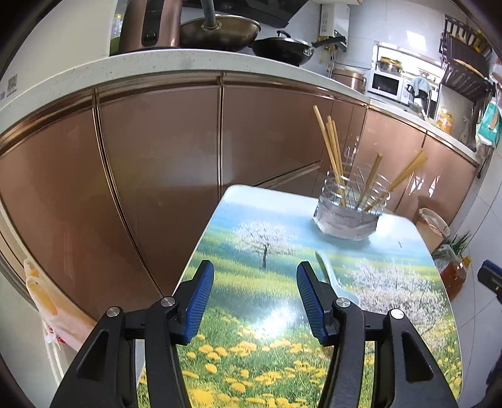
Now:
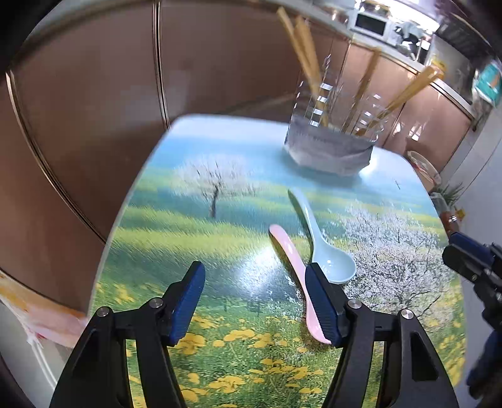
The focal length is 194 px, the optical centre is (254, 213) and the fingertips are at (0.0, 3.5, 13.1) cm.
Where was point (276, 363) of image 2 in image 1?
[304, 364]
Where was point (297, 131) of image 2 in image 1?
[324, 209]
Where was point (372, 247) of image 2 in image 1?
[374, 291]
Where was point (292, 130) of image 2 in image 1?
[320, 208]
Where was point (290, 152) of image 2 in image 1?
[318, 223]
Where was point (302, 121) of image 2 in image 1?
[328, 202]
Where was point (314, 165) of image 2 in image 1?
[334, 234]
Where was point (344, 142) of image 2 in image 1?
[357, 217]
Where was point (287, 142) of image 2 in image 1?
[316, 216]
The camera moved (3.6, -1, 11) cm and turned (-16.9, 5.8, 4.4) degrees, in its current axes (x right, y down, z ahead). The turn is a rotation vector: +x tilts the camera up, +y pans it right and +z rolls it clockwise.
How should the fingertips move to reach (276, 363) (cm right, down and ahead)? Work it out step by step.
Match in image 1: (304, 364)
Lens distortion: too large to triangulate
Estimated depth ≈ 14.2 cm
Right of the camera ≈ 2.1 cm
Down from the camera ≈ 14.1 cm
Offset = (right, down, depth) - fingertips = (2.1, 14.1, 14.2) - (0.0, 3.5, 13.1) = (2.1, 10.6, 1.1) cm
Between the fingers? no
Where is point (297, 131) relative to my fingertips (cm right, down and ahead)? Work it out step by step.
Match in image 1: (324, 209)
Lens distortion: too large to triangulate
Estimated depth ≈ 26.1 cm
Right of the camera ≈ 6.3 cm
Down from the camera ≈ -12.0 cm
Offset = (right, down, depth) - fingertips = (6.3, -12.0, 26.1) - (0.0, 3.5, 13.1) = (6.3, -15.5, 13.0) cm
Between the fingers? no
